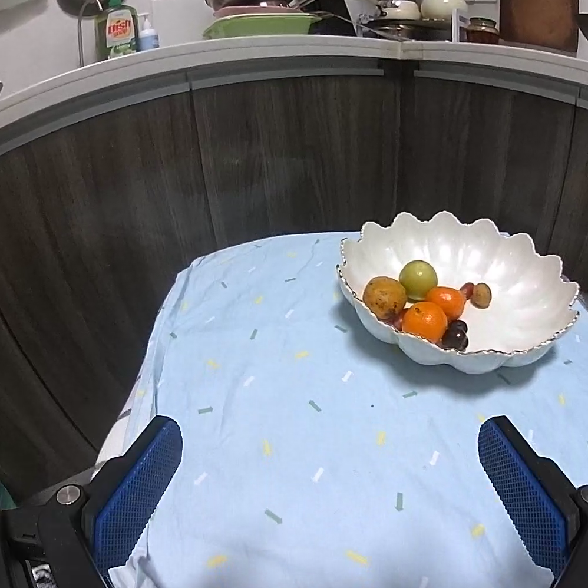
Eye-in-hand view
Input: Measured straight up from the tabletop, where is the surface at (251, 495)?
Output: About 0.0 in.
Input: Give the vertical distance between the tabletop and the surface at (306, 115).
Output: About 7.3 in.
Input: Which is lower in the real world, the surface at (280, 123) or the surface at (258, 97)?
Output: The surface at (280, 123).
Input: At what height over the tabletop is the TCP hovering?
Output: About 6.1 in.
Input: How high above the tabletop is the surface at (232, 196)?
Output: About 2.6 in.
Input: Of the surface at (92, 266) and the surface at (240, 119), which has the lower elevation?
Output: The surface at (92, 266).
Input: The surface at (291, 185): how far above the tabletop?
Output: About 2.3 in.
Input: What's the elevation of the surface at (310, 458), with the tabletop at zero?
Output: About 0.0 in.
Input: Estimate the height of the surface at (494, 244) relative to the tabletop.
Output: About 1.9 in.
